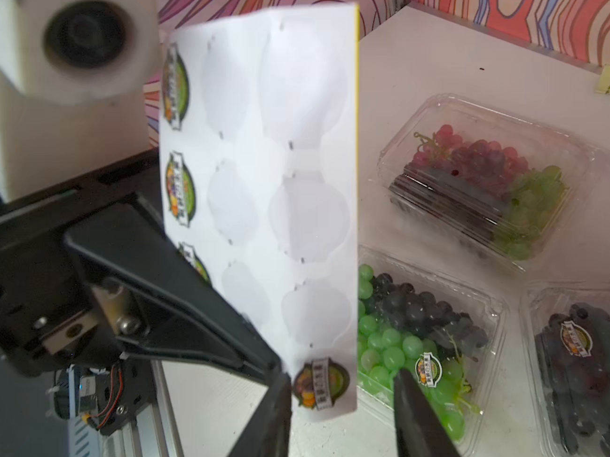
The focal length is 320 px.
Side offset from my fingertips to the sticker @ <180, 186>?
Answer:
Left 0.056 meters
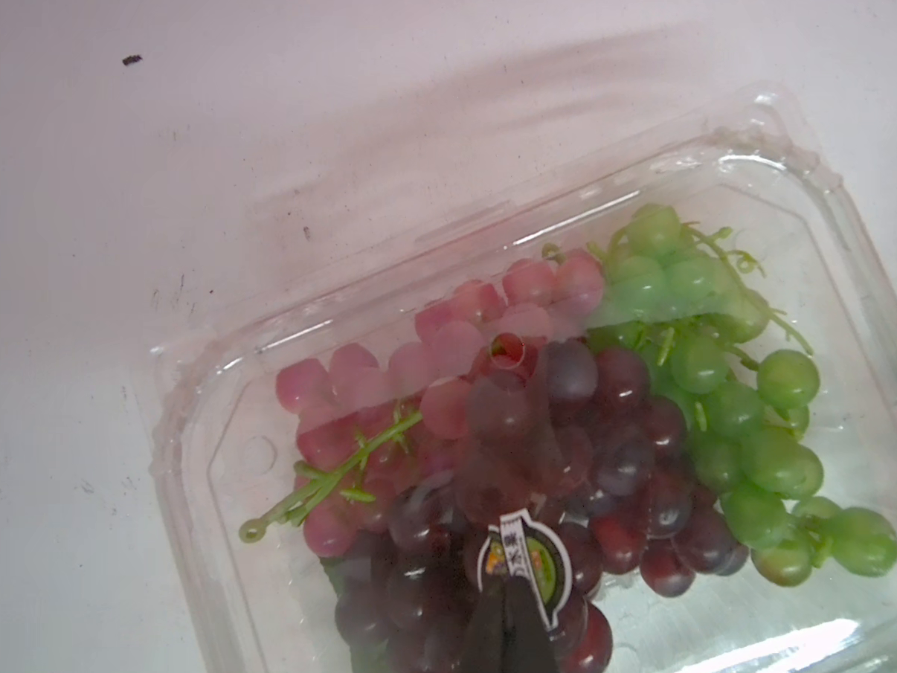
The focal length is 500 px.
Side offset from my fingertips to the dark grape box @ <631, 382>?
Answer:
Right 0.039 meters
